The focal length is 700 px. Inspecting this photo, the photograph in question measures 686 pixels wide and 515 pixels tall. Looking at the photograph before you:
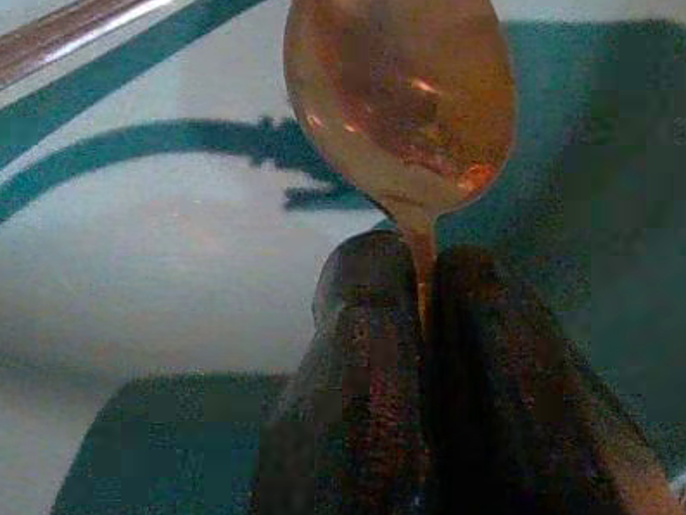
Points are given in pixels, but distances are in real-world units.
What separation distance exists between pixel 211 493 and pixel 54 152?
0.063 m

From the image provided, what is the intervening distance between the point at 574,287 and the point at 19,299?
86 millimetres

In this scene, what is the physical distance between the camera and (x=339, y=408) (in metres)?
0.065

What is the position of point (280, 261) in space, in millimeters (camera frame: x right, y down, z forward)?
(-10, 1, 114)

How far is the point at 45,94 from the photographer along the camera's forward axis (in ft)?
0.404

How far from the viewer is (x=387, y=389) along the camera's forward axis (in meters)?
0.065

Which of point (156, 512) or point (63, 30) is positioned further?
point (63, 30)

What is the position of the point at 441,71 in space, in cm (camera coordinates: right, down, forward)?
(1.5, -2.9, 10.9)

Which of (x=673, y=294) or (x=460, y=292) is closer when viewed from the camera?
(x=460, y=292)

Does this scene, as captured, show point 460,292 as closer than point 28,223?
Yes

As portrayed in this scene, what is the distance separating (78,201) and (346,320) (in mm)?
65

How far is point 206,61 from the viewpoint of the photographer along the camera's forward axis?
123mm

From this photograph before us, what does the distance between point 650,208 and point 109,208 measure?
0.285 ft

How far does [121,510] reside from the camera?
98mm

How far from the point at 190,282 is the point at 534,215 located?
2.22 inches

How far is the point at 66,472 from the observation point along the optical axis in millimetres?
100

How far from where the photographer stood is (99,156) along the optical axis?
0.121 metres

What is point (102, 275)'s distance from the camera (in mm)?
116

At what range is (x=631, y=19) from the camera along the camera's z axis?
0.115 meters

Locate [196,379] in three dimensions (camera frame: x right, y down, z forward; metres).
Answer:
(-0.022, 0.018, 0.108)

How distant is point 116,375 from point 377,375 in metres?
0.057
